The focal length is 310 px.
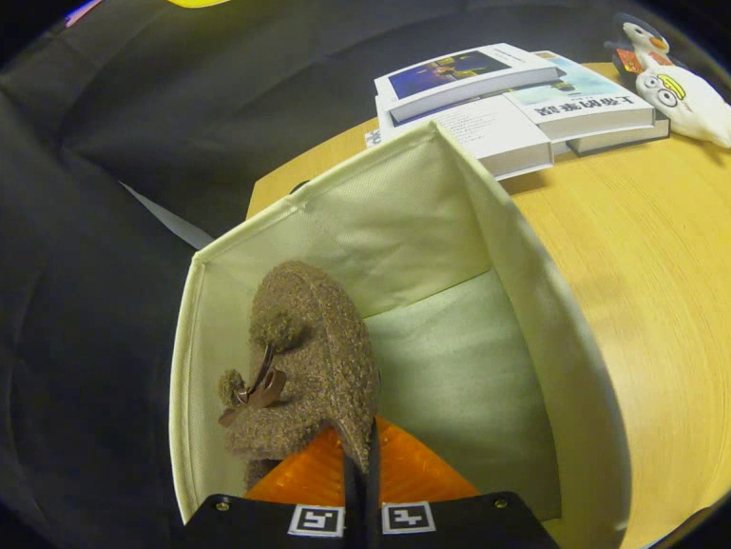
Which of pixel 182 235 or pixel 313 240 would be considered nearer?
pixel 313 240

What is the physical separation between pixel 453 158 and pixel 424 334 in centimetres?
16.7

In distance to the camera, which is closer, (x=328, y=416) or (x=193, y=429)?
(x=328, y=416)

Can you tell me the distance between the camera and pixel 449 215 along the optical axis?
0.188 metres

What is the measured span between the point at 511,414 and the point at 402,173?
0.202m

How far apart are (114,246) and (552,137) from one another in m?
0.855

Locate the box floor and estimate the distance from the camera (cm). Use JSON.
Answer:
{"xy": [468, 365], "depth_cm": 22.5}

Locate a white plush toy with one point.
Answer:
(682,94)

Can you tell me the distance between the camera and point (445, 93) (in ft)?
0.964

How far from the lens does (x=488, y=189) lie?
0.383 feet

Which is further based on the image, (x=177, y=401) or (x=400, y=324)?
(x=400, y=324)

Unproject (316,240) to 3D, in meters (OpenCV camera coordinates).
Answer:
(-0.032, -0.026, 0.199)

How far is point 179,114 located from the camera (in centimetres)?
50.8

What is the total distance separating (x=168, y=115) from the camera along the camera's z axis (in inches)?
19.72

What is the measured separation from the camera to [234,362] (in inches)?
7.33

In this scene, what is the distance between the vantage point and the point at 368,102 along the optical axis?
21.98 inches

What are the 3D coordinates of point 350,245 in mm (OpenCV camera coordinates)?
(-10, -23, 206)

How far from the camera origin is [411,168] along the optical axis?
15.9 cm

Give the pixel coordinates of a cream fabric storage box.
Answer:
(506, 231)

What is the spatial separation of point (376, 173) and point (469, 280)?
139mm

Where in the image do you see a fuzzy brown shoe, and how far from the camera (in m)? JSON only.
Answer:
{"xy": [306, 356], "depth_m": 0.132}
